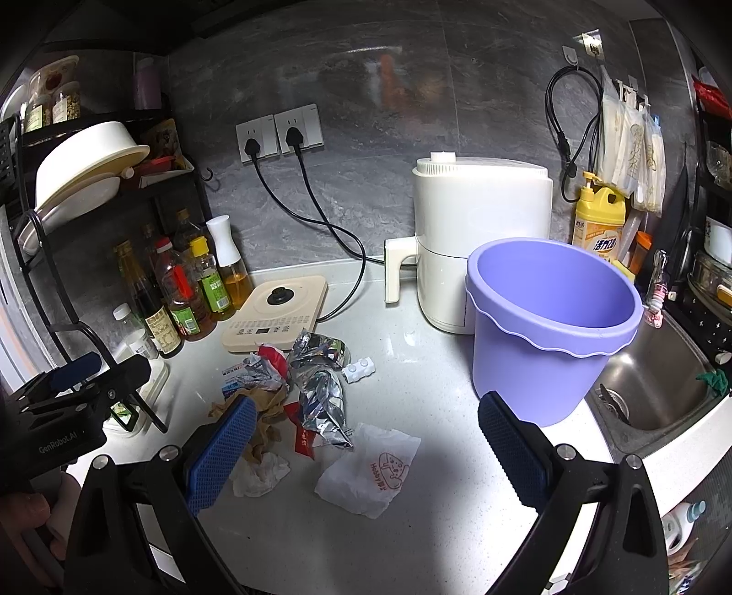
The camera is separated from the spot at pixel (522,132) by 16.5in.
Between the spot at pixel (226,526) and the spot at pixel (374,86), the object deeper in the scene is the spot at pixel (374,86).
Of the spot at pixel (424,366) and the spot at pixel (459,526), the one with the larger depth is the spot at pixel (424,366).
